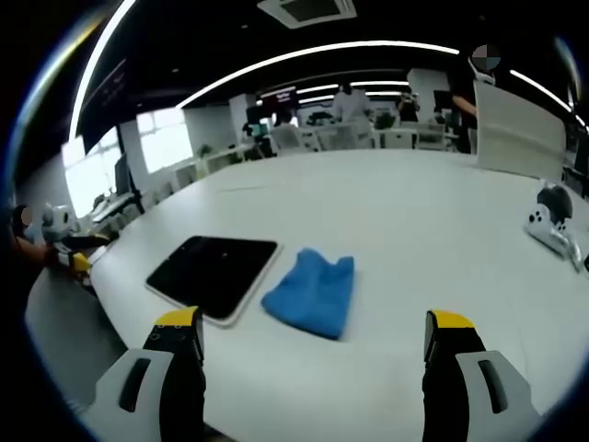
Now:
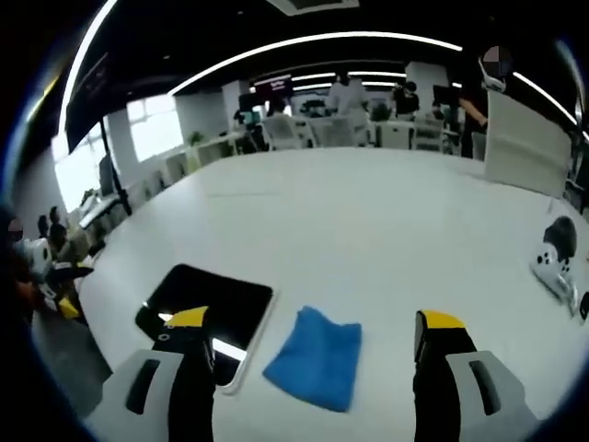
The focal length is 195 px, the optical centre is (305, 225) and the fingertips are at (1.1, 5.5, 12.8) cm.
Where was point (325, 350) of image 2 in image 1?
[321, 282]
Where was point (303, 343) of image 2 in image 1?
[300, 276]
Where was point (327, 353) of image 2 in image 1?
[322, 284]
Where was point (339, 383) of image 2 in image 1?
[333, 309]
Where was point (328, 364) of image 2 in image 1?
[322, 294]
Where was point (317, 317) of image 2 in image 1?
[315, 257]
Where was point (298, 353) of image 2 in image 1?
[296, 284]
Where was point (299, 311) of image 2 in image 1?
[299, 253]
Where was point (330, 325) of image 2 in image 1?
[326, 263]
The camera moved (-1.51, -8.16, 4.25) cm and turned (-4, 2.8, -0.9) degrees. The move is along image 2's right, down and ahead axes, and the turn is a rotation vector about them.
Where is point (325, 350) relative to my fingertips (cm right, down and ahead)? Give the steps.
In image 1: (321, 282)
Lens distortion: too large to triangulate
Depth ≈ 17.2 cm
Right of the camera ≈ 2.1 cm
Down from the camera ≈ 13.0 cm
Offset = (right, down, depth) - fingertips = (2.1, 13.0, 17.2) - (1.1, 5.5, 12.8) = (1.0, 7.5, 4.4) cm
Is that point where the fingertips would close? no
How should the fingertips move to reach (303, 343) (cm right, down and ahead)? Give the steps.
In image 1: (300, 276)
Lens distortion: too large to triangulate
Depth ≈ 18.2 cm
Right of the camera ≈ -0.2 cm
Down from the camera ≈ 12.6 cm
Offset = (right, down, depth) - fingertips = (-0.2, 12.6, 18.2) - (1.1, 5.5, 12.8) = (-1.3, 7.1, 5.4) cm
Is that point where the fingertips would close? no
